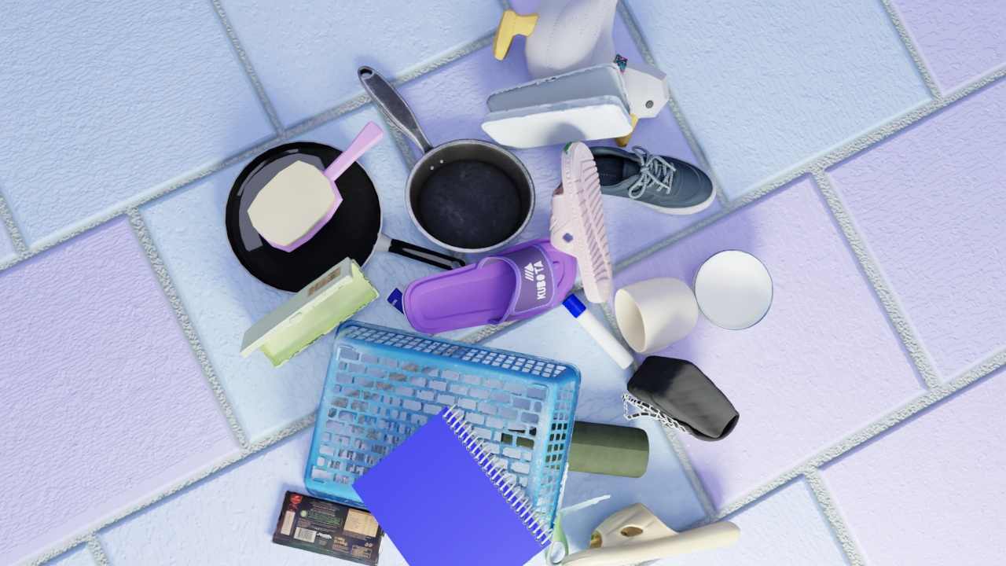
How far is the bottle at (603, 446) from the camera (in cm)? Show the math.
Opposite edges: (570, 445), (649, 454)
True size across the line of sight ≈ 11.4 cm
Size in the image = √((649 - 570)² + (454 - 445)²) = 80 px
Focal length ≈ 720 px
Depth = focal length · true size / size in the image = 720 · 11.4 / 80 = 102.6 cm
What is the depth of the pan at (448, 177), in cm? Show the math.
Opposite edges: (359, 79), (533, 185)
True size across the line of sight ≈ 30.2 cm
Size in the image = √((533 - 359)² + (185 - 79)²) = 204 px
Depth = focal length · true size / size in the image = 720 · 30.2 / 204 = 106.6 cm
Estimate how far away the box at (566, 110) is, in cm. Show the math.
Opposite edges: (481, 124), (627, 98)
True size across the line of sight ≈ 21.0 cm
Size in the image = √((627 - 481)² + (124 - 98)²) = 148 px
Depth = focal length · true size / size in the image = 720 · 21.0 / 148 = 102.2 cm
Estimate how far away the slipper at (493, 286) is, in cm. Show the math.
Opposite edges: (407, 321), (576, 262)
True size across the line of sight ≈ 25.1 cm
Size in the image = √((576 - 407)² + (321 - 262)²) = 179 px
Depth = focal length · true size / size in the image = 720 · 25.1 / 179 = 101.0 cm
